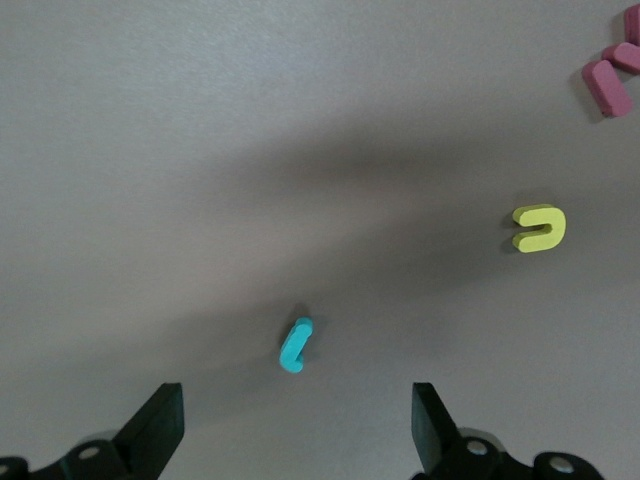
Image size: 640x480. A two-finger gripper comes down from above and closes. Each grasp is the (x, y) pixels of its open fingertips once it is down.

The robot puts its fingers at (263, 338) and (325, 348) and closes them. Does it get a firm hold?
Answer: Yes

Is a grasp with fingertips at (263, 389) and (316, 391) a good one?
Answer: No

